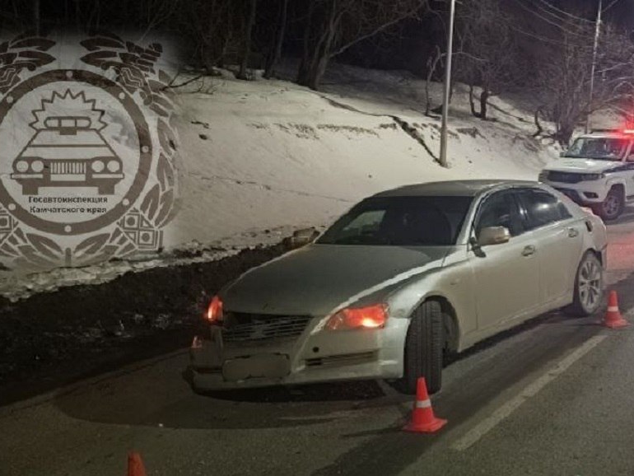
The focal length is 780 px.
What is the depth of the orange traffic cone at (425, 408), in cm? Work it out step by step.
Edge pixels: (422, 377), (422, 433)
True size ≈ 33.2 cm
Size in pixels = 433 - 377 = 56 px
Depth = focal length · true size / size in pixels = 780 · 33.2 / 56 = 462.4 cm
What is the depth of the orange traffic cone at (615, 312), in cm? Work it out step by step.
Edge pixels: (609, 291), (622, 327)
True size ≈ 36.1 cm
Size in pixels = √((622 - 609)² + (327 - 291)²) = 38 px
Depth = focal length · true size / size in pixels = 780 · 36.1 / 38 = 741.0 cm
